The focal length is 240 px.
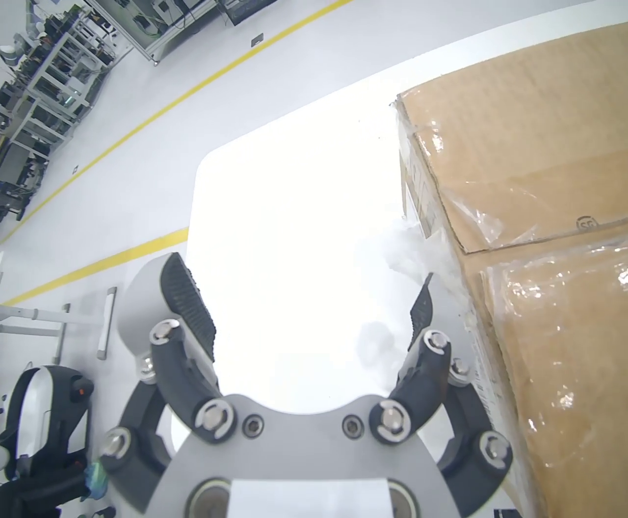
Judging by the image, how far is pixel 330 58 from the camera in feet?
4.515

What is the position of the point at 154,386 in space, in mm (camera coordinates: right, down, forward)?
(-53, 44, 79)

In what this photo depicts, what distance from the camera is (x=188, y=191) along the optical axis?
1571 millimetres

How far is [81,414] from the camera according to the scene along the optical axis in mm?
1275

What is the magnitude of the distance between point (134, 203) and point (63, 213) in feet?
4.894

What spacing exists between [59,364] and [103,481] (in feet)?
3.406

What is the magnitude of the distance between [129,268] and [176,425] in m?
1.625

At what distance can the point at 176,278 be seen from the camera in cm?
9.8

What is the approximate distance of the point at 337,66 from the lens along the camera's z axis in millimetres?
1330

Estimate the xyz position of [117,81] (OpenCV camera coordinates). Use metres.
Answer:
(-2.643, -2.544, 3.046)

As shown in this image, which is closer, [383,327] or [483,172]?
[483,172]

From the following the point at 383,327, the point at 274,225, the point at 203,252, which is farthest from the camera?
the point at 203,252

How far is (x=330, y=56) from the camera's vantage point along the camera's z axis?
1384mm

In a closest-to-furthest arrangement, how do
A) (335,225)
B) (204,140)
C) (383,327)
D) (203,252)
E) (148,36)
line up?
(383,327), (335,225), (203,252), (204,140), (148,36)

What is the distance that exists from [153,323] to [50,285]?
3.126m

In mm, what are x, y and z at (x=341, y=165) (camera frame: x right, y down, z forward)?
(57, -152, 370)

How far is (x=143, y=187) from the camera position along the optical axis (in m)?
1.835

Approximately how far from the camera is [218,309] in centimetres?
39.1

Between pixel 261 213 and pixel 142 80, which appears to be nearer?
pixel 261 213

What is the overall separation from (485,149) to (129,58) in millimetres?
5062

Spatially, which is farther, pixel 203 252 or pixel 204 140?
pixel 204 140

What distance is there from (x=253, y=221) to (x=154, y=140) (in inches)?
88.57

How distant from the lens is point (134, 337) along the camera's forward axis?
0.085 m
